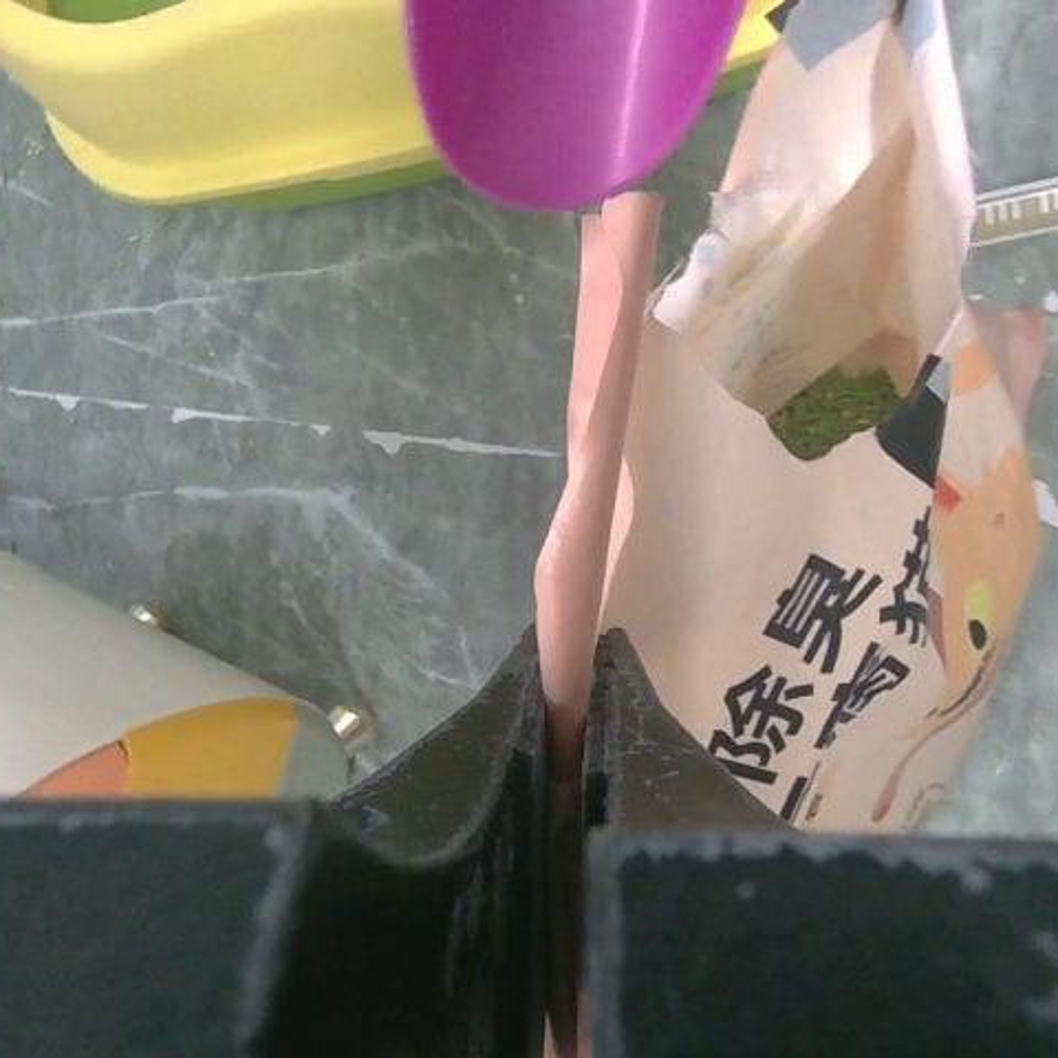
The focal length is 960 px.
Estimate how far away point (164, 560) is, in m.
0.489
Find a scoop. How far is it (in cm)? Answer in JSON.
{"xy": [565, 82], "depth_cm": 16.7}
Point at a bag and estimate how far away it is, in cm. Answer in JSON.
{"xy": [810, 583], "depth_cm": 17.8}
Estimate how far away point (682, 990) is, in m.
0.031
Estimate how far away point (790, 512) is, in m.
0.169
